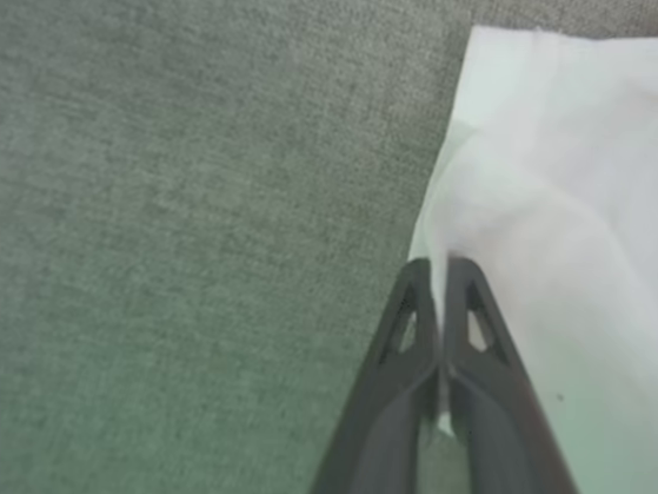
1. Is the spot at pixel (x=217, y=136) out past 20 centimeters from the camera?
No.
2. From where this photo was taken, how far away is the spot at pixel (x=105, y=481)? Reply in plain English.
Relative to the camera, the spot at pixel (x=105, y=481) sits at a depth of 11.8 centimeters.
3. How far is the spot at pixel (x=217, y=136) located from the spot at pixel (x=490, y=158)? Reply in plain English.
The vector from the spot at pixel (x=217, y=136) to the spot at pixel (x=490, y=158) has a length of 5.0 centimeters.
4. Along the viewing direction, how far away is the spot at pixel (x=490, y=158)? Reply in plain English.
The spot at pixel (x=490, y=158) lies at roughly 10.7 centimeters from the camera.
